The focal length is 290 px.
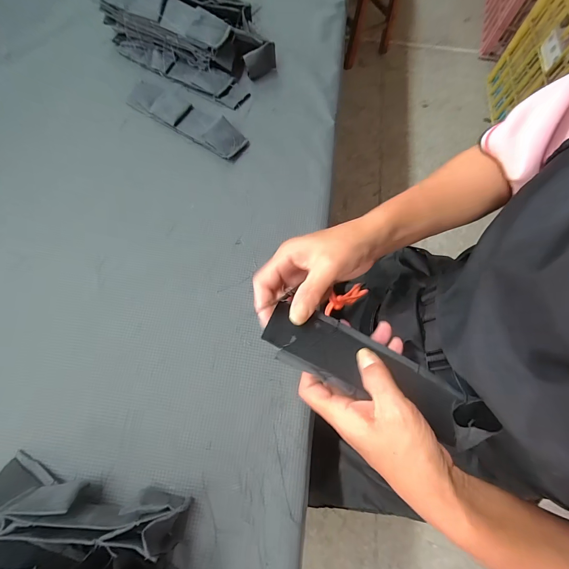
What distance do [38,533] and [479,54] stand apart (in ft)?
7.640

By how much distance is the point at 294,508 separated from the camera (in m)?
0.294

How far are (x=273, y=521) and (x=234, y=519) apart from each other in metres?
0.039

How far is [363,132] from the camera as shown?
4.964 ft

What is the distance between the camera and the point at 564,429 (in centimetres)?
15.7

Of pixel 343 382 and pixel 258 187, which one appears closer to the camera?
pixel 343 382

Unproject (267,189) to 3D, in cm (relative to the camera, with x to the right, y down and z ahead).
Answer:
(-2.5, -14.4, 44.5)

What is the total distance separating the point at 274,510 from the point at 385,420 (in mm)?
187

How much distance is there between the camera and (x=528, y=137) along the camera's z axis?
0.792 feet

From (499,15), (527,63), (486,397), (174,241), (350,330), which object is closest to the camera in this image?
(486,397)

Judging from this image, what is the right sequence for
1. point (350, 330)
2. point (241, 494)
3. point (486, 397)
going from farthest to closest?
1. point (241, 494)
2. point (350, 330)
3. point (486, 397)

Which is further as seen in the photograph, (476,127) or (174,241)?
(476,127)

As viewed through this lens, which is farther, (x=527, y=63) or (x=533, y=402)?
(x=527, y=63)

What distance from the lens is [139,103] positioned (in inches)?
18.10

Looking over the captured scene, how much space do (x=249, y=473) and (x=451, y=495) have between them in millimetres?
191

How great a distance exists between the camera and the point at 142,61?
49.5 centimetres

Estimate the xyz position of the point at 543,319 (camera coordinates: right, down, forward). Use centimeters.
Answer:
(13.7, 1.8, 15.5)

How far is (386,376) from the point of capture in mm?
208

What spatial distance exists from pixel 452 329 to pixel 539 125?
17.4cm

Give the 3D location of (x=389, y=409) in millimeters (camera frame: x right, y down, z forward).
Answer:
(69, 82, 193)

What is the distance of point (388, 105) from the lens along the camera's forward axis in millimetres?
1566

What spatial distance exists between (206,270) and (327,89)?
370 mm

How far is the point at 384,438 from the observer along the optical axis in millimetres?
186
